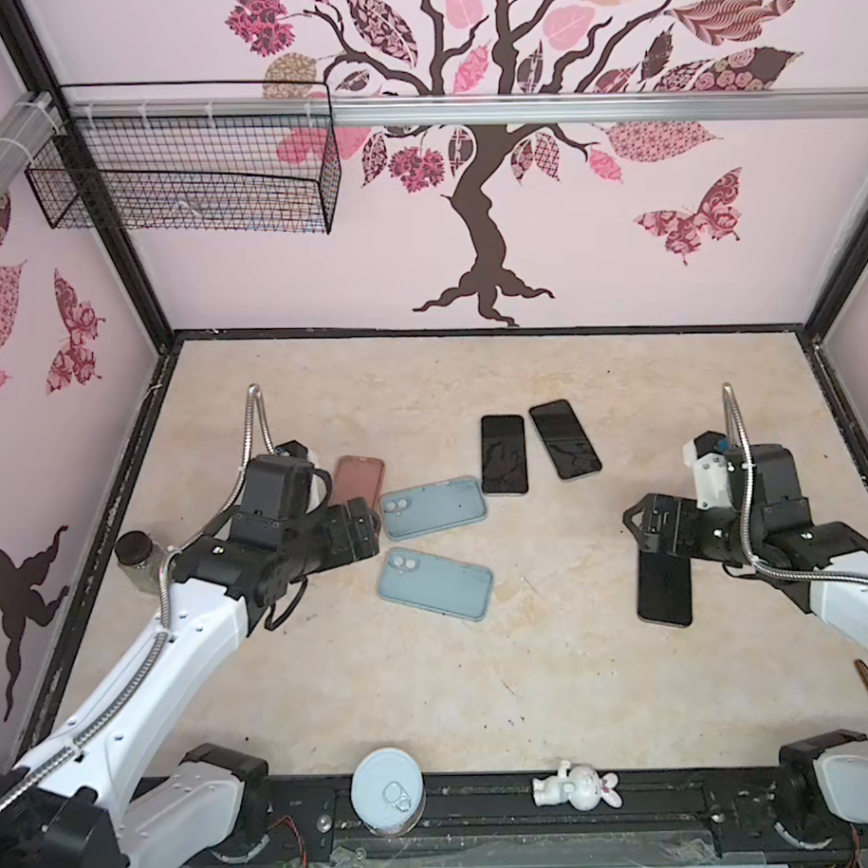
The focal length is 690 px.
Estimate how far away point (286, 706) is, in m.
0.841
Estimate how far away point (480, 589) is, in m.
0.929
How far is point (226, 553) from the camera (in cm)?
58.8
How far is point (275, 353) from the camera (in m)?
1.221
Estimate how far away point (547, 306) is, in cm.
124.6
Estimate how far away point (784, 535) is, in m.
0.640
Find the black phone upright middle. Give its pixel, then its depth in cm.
(502, 437), 109.2 cm
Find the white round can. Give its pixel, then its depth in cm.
(388, 794), 72.1 cm
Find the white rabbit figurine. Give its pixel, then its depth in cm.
(579, 786), 74.6 cm
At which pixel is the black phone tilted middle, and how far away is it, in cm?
(562, 433), 108.3 cm
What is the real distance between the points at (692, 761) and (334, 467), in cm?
61.5
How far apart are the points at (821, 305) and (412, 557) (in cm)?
85.0
